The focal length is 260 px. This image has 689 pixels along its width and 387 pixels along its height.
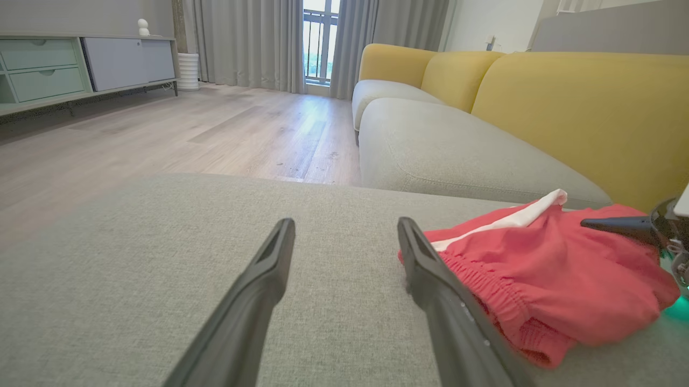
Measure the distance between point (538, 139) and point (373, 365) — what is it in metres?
1.086

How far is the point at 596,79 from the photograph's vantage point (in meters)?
0.741

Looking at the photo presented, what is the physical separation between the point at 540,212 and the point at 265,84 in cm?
368.7

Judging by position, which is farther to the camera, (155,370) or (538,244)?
(538,244)

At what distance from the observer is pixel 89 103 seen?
1912 millimetres

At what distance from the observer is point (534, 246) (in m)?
0.224

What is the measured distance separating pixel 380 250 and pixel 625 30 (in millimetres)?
1456

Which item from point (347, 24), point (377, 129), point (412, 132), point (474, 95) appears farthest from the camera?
point (347, 24)

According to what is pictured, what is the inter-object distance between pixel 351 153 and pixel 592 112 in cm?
112.2

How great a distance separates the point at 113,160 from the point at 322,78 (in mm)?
2874

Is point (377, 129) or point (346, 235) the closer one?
point (346, 235)

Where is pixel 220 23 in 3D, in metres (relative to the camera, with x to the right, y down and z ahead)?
(-1.468, -2.153, 3.052)

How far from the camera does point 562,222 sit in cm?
28.5

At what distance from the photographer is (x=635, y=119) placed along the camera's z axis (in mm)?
612

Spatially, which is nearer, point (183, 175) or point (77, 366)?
point (77, 366)

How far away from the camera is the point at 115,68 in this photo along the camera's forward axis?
5.588 ft

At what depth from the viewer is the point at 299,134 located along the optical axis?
185.7 cm

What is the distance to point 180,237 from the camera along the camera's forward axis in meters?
0.247

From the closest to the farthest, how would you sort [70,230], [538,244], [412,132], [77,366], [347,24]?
[77,366]
[538,244]
[70,230]
[412,132]
[347,24]

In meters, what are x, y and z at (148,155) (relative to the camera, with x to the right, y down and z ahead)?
(-0.954, -0.244, 1.264)

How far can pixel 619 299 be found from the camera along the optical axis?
172 mm

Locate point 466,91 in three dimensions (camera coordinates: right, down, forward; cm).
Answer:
(72.2, -66.9, 153.6)

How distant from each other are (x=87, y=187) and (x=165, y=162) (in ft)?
1.054
